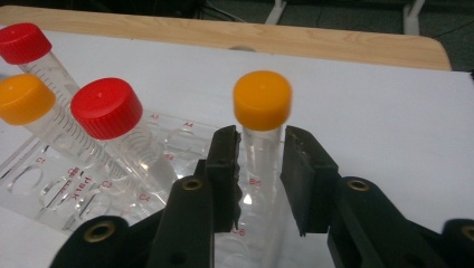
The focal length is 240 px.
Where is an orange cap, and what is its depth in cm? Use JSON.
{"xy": [262, 88], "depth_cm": 8.4}
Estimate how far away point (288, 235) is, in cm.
16.7
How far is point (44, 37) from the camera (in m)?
0.119
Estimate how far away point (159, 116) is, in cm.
24.7
